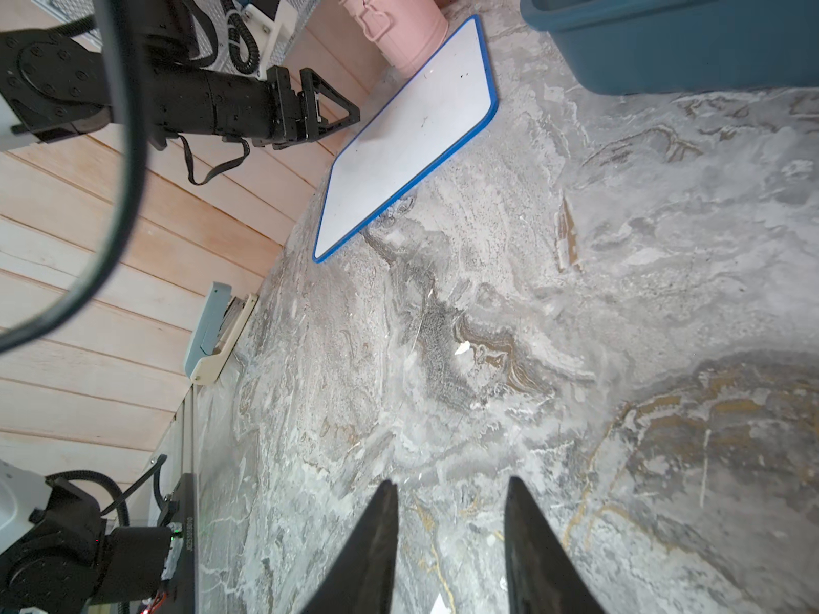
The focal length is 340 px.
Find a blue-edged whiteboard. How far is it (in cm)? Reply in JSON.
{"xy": [411, 133], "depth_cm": 41.1}
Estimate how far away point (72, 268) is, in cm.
49.6
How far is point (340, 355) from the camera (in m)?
0.331
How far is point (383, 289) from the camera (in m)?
0.326
